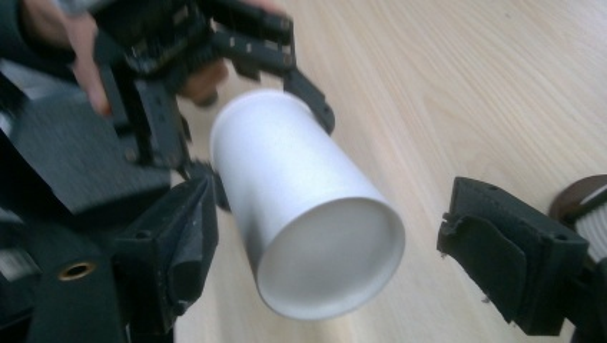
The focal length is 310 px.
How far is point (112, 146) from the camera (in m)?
1.052
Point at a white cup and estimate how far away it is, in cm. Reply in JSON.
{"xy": [279, 143], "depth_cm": 13.2}
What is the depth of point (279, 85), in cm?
32.2
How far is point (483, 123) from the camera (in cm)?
28.1
